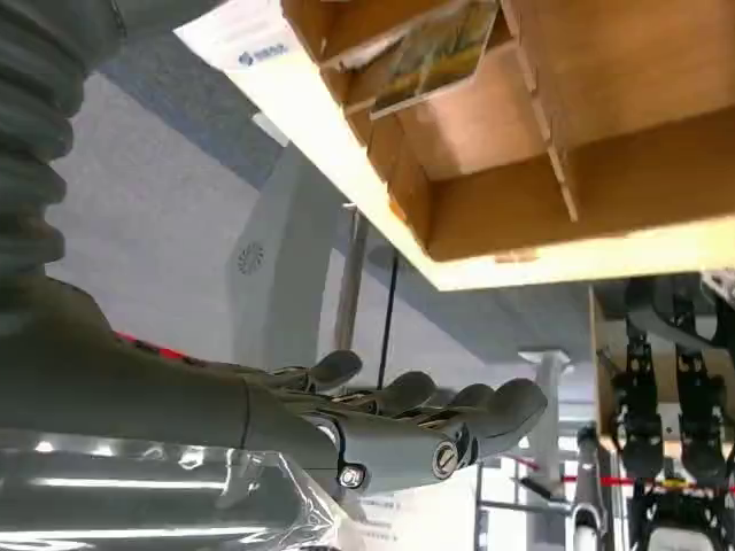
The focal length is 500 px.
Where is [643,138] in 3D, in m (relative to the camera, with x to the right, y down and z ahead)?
(0.151, -0.075, 0.263)

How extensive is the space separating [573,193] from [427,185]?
0.335 feet

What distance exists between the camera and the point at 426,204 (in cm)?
32.9

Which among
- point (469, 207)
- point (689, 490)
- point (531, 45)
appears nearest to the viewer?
point (531, 45)

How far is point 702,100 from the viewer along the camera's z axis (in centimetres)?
24.6

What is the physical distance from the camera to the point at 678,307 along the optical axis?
6.027ft

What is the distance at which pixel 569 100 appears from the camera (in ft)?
0.873

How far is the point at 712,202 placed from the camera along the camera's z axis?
0.226 meters

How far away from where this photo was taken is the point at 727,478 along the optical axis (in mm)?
1483

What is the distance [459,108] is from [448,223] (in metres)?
0.071

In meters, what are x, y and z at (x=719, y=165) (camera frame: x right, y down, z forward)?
(0.173, -0.054, 0.233)

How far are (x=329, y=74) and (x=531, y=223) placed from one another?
0.138 meters

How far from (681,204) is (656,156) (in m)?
0.035

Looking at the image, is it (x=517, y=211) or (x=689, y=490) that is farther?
(x=689, y=490)

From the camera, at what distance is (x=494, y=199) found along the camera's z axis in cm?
30.3

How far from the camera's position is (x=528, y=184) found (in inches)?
11.56

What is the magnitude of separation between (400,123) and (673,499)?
1823 millimetres

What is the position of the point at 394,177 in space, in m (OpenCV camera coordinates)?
(0.017, -0.059, 0.298)

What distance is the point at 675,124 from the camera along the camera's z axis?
256mm

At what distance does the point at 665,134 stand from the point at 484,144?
0.327 feet

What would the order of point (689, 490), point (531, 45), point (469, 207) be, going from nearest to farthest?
1. point (531, 45)
2. point (469, 207)
3. point (689, 490)

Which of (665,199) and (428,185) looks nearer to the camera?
(665,199)
